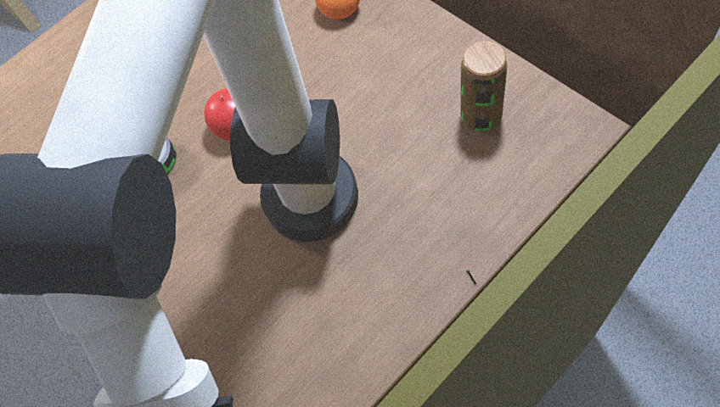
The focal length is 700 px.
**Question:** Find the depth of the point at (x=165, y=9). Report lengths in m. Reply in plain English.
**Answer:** 0.517 m.

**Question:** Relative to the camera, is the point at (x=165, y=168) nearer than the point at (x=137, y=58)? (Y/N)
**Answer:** N

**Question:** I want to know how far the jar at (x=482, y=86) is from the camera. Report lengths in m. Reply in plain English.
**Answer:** The depth is 0.932 m.

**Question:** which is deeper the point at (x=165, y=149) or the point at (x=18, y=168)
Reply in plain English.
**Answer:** My answer is the point at (x=165, y=149).

